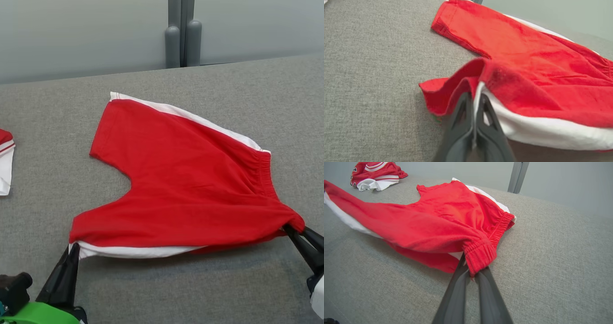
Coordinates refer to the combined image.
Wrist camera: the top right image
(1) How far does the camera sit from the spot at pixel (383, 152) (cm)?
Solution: Around 14.1 cm.
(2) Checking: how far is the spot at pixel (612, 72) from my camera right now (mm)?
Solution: Around 309 mm.
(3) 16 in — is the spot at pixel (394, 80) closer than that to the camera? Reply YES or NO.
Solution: YES.
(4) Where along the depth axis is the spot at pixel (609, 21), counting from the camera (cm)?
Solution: Around 90.0 cm.
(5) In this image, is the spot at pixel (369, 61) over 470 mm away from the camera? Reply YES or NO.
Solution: NO.
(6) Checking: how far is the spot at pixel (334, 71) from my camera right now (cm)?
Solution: Around 17.2 cm.
